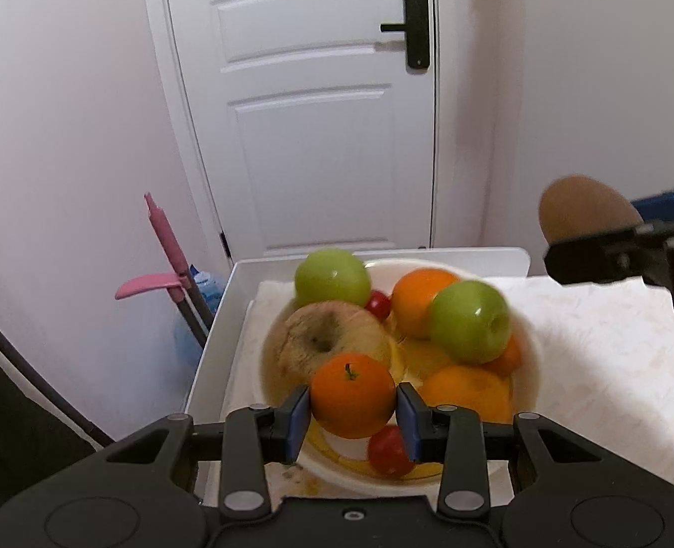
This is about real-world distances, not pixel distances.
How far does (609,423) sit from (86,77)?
1028 mm

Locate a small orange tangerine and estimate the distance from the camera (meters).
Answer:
(353, 395), 0.131 meters

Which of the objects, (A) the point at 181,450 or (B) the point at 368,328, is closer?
(A) the point at 181,450

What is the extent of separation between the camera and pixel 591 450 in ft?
0.218

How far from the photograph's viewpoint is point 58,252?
577 millimetres

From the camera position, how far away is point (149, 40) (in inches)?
33.28

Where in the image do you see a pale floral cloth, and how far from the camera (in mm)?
[635,387], 219 mm

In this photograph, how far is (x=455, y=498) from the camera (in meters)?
0.057

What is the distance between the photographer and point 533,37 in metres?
0.662

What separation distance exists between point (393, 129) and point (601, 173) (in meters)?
0.671

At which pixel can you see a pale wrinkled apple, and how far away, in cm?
(330,340), 21.0 cm

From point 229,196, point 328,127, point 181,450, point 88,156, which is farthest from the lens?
point 229,196

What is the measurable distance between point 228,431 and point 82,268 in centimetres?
76.0

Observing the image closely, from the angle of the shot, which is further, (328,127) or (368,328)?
(328,127)

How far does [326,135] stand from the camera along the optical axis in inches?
43.14

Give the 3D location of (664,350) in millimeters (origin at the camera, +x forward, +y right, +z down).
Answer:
(239, 301, 62)

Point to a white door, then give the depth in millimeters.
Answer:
[320,112], 1050 millimeters

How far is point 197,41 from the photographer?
897mm

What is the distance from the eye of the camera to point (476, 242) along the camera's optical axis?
133.7 cm

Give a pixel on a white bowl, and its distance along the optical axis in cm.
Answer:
(528, 357), 22.8 cm

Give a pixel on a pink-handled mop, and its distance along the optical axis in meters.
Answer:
(170,252), 0.430 meters

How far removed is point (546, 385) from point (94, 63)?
100.6cm

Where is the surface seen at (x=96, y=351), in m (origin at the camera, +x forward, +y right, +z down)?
(0.671, -0.520, 0.153)
